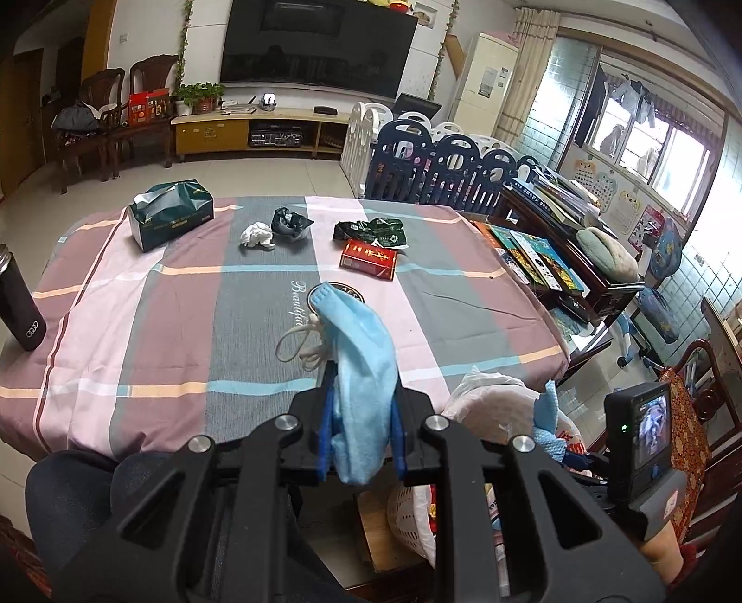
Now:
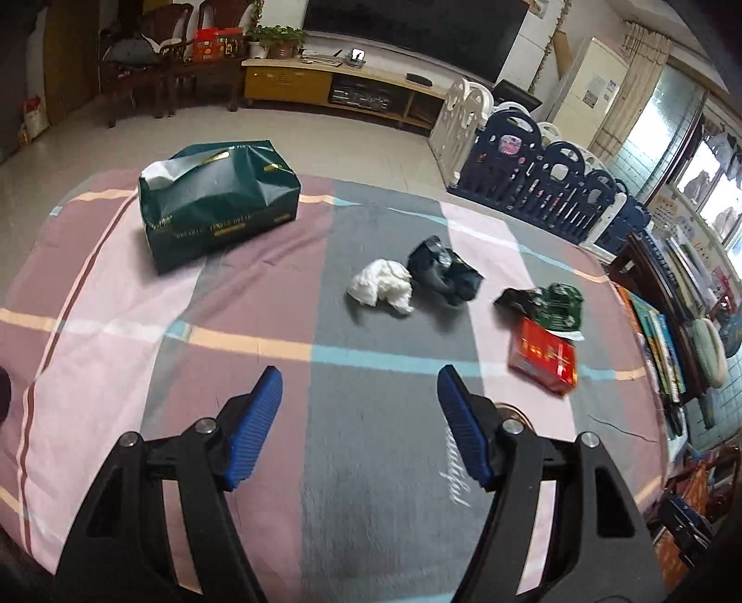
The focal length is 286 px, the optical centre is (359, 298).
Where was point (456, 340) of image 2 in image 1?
[302, 256]
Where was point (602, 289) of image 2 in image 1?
[454, 226]
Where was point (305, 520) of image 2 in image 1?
[213, 334]
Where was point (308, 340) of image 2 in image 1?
[219, 264]
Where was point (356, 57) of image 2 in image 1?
[268, 101]
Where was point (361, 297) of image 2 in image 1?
[243, 241]
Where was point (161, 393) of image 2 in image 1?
[147, 295]
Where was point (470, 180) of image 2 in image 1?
[376, 188]
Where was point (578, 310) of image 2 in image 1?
[400, 231]
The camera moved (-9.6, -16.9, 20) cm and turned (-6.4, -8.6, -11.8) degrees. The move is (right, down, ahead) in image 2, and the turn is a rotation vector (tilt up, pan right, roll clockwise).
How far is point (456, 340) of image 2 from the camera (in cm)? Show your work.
Same point in image 1: (302, 256)
Lens distortion: small
Corrected for the turn = (302, 256) rotated by (6.4, 8.6, 11.8) degrees = (358, 217)
Disparity in y = 217 − 340 = -123 px
Pixels from centre = 217 − 298 = -81 px
Depth = (focal length × move down − pixels from centre × move ahead) ÷ disparity = (286 × (-16.9) − (-81) × 20) ÷ (-123) = (-4833.4 − (-1620)) ÷ (-123) = -3213.4 ÷ (-123) = 26.1 cm
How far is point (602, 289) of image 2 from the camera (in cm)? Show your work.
Same point in image 1: (454, 226)
Lens distortion: too large to triangulate
Depth by eye ≈ 40.4 cm
